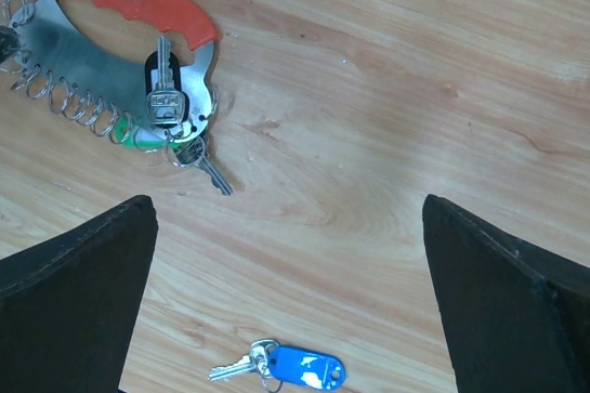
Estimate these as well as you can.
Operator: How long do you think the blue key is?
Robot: 1.9 in
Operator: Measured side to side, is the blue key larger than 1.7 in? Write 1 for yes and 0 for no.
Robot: 0
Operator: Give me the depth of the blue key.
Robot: 11.3 in
